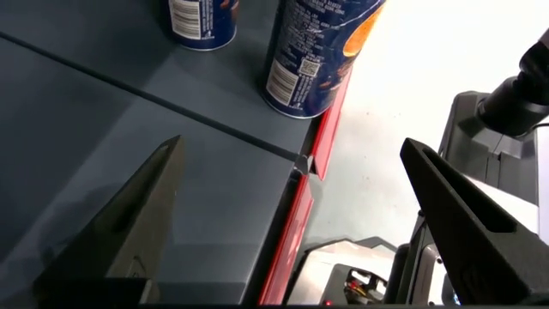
Input: Pixel (198, 169) from pixel (230, 118), distance? [cm]
Output: Pixel (198, 169) and pixel (230, 118) sit about 5 centimeters from each other.
Input: Pixel (56, 121) from pixel (147, 70), distance? [cm]
Output: Pixel (56, 121) and pixel (147, 70) sit about 8 centimeters from each other.
Input: Pixel (315, 50) from pixel (83, 69), distance? [cm]
Output: Pixel (315, 50) and pixel (83, 69) sit about 19 centimeters from each other.
Input: Depth check: which is nearer the camera, pixel (56, 121) or pixel (147, 70)?
Output: Looking at pixel (56, 121) and pixel (147, 70), what sits nearer the lens is pixel (56, 121).
Input: Taking 50 centimeters as the threshold, is pixel (83, 69) beyond it from the camera? Answer yes or no.
Output: no
Input: For pixel (479, 101) and pixel (230, 118), which is farther from the camera?
Output: Of pixel (479, 101) and pixel (230, 118), the one with the larger depth is pixel (479, 101).
